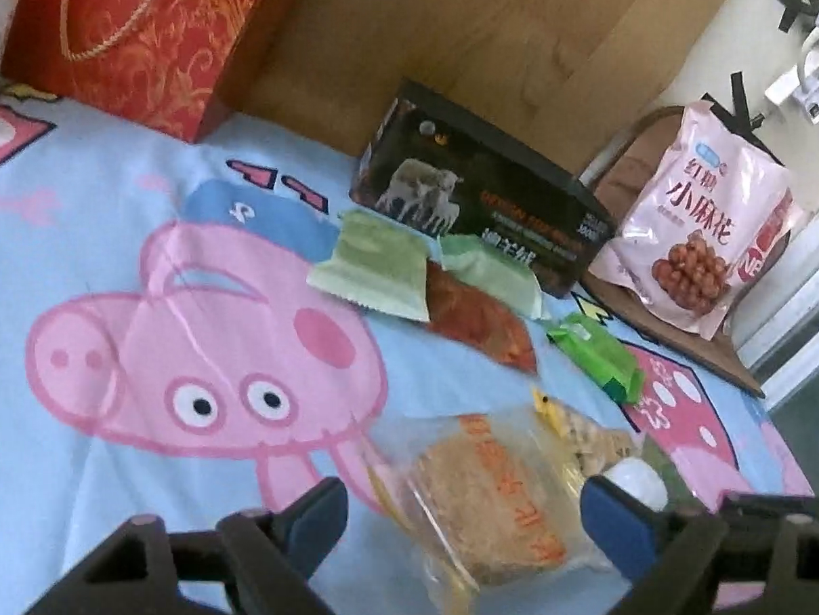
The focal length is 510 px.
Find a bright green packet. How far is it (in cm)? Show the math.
Pixel: (580, 338)
Opposite edges: (564, 319), (639, 393)
Size in pixels = sqrt((639 - 564)^2 + (393 - 319)^2) = 105 px
True size: about 7.7 cm
Distance from the camera = focal length * true size / size in pixels = 510 * 7.7 / 105 = 37.4 cm
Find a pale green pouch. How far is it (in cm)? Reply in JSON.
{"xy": [467, 258], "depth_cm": 33.2}
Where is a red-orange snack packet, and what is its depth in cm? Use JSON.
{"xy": [464, 314], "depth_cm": 29.4}
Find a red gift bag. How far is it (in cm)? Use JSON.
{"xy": [152, 20], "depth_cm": 21.4}
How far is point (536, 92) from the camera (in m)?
0.435
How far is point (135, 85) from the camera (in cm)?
24.1
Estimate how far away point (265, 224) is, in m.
0.260
